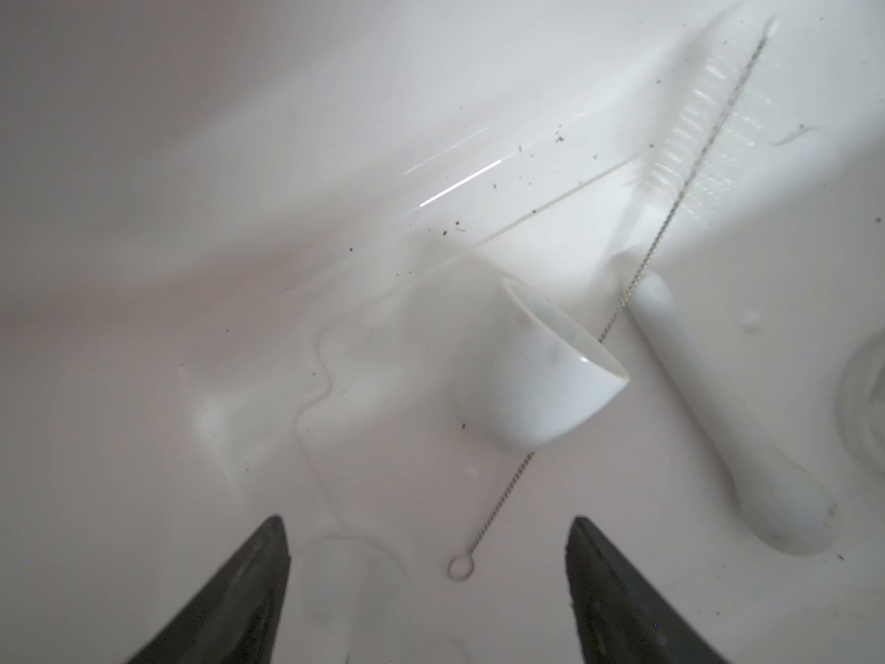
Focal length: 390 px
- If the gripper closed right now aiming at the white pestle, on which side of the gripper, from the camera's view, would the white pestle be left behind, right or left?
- right
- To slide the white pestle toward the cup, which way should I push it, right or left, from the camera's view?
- left
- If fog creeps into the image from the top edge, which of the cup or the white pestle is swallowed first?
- the cup
